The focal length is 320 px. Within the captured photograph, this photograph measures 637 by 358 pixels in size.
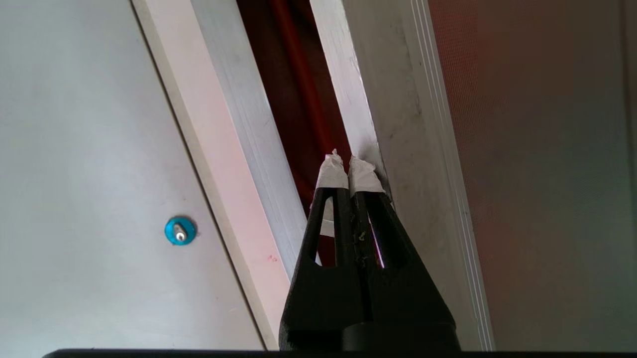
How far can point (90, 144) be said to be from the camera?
19.22 inches

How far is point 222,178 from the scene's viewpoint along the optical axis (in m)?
0.488

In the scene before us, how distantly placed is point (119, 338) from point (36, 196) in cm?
26.5

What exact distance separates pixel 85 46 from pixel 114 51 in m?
0.041

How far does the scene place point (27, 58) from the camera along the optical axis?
1.514 ft

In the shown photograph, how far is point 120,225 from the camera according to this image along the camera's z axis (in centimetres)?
51.0

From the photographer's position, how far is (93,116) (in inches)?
19.01

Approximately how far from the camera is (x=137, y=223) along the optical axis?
0.512m

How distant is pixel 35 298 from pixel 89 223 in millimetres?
150

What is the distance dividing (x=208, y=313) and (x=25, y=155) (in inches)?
14.67

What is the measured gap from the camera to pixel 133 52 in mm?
475

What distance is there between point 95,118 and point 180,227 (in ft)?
0.688

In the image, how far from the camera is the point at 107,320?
1.730 feet

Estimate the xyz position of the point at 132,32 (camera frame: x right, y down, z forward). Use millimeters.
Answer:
(-276, -221, 471)

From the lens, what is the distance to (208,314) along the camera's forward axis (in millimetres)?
544

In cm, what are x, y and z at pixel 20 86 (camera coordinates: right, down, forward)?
(-43.6, -13.8, 46.6)

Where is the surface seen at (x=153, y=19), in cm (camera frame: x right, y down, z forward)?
(-23.6, -23.0, 45.3)

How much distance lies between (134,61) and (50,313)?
0.426m
